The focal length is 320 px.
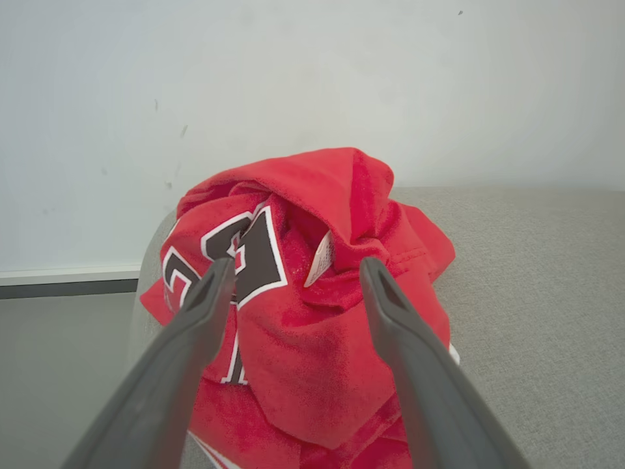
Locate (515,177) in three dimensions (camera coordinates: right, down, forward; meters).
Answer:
(0.378, -0.106, 0.596)

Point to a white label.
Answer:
(321,258)

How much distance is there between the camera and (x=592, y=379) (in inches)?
7.64

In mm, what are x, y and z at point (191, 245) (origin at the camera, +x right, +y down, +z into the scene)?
(-64, 6, 165)

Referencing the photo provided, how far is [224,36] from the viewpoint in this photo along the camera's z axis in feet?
1.308

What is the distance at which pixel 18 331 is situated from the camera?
0.503m

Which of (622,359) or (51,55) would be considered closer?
(622,359)

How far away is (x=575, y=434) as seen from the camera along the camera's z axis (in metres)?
0.166

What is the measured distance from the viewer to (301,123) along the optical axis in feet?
1.579

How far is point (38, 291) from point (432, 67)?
0.773 metres

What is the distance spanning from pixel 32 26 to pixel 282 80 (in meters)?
0.297

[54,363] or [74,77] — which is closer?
[74,77]

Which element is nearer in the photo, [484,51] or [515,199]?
[515,199]

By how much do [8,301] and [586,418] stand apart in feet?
2.637

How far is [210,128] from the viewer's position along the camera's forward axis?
1.532 ft

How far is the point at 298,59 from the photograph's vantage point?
0.428 meters

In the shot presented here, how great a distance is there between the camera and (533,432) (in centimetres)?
16.7

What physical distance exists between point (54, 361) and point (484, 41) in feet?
2.632
